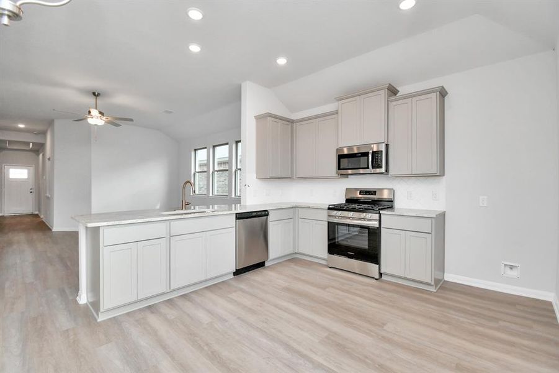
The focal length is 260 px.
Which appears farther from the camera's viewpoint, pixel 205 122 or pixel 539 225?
pixel 205 122

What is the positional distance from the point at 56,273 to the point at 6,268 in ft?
2.94

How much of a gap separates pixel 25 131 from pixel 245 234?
9223 mm

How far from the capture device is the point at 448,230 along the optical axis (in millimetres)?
3355

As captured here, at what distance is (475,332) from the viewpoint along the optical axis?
217cm

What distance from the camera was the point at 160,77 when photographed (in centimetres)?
418

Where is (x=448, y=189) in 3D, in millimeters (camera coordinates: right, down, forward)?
(2188, 36, 3350)

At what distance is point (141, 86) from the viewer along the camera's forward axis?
4555mm

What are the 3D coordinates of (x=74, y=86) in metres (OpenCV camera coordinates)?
(-3.55, -1.73, 4.47)

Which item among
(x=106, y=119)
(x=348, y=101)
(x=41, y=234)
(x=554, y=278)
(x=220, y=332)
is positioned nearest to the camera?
(x=220, y=332)

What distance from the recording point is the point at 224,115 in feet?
20.5

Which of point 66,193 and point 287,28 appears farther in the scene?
point 66,193

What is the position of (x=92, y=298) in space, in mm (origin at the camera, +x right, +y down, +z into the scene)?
(-1855, 1106, 2566)

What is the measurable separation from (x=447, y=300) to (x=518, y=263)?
949 mm

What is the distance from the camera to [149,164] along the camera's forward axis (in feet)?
26.8

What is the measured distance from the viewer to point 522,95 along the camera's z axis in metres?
2.88

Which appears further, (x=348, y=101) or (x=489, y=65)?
(x=348, y=101)

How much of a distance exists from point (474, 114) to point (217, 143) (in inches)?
234

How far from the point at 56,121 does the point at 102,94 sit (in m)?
3.12

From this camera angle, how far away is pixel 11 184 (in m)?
10.1

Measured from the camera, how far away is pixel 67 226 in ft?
22.8

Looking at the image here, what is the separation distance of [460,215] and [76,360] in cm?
409

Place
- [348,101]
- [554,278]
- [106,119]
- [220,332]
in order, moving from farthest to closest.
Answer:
[106,119]
[348,101]
[554,278]
[220,332]
